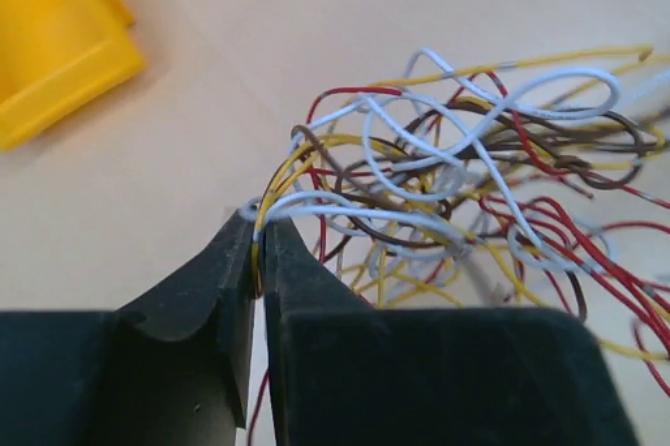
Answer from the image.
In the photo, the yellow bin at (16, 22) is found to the left of the gripper.
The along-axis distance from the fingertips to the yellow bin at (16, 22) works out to 25.8cm.
